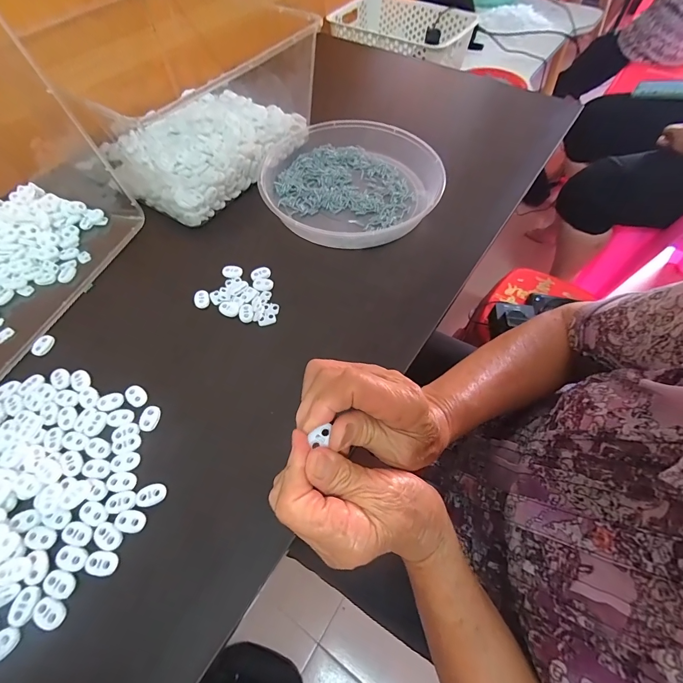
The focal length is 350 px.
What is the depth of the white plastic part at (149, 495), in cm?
28.2
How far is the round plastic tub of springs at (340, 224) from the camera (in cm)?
46.2
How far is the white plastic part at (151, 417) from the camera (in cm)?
31.5
